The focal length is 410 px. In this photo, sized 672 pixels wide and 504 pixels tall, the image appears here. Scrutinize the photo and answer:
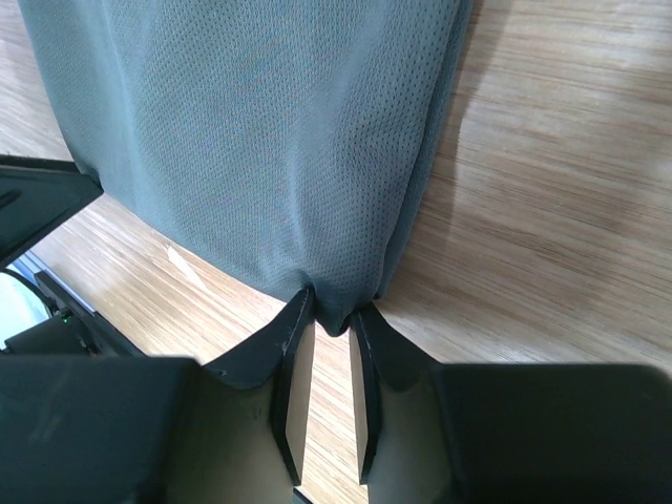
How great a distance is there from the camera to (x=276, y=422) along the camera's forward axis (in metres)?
0.07

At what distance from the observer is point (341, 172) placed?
11.4 cm

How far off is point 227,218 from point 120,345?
0.914 feet

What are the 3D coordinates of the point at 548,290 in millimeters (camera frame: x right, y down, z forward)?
(54, 10, 104)

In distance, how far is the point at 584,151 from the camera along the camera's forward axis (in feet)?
0.28

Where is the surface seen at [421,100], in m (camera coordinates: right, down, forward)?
(0.020, -0.036, 0.097)

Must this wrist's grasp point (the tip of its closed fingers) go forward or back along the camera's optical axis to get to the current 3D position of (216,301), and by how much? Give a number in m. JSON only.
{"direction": "forward", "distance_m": 0.077}

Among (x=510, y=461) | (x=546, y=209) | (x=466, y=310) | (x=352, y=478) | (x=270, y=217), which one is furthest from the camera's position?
(x=352, y=478)

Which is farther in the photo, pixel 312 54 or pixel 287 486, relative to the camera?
pixel 312 54

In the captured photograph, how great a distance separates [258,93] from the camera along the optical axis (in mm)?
132

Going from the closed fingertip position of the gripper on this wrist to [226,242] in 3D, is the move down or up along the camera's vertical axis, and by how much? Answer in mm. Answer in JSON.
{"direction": "up", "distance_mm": 22}

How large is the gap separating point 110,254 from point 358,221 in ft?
0.84

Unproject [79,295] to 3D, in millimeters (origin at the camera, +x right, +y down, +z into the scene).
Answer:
(-267, 46, 421)

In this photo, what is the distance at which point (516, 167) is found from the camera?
0.316ft

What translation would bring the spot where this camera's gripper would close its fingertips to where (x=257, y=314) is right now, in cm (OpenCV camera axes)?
(-3.7, 1.3, 5.4)

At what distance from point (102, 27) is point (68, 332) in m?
0.34

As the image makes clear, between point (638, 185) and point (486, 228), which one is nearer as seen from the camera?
point (638, 185)

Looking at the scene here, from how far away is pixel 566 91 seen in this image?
0.274ft

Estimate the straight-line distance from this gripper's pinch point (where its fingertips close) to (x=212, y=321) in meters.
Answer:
0.12

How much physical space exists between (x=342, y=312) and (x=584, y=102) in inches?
3.44

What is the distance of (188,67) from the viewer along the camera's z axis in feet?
0.47

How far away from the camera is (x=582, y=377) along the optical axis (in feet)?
0.11

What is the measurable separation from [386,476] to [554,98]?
0.08 m

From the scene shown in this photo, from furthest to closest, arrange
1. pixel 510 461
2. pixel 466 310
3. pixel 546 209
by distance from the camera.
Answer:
pixel 466 310 > pixel 546 209 > pixel 510 461

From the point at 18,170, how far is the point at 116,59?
81mm

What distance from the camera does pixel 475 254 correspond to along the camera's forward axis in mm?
113

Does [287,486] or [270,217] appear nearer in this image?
[287,486]
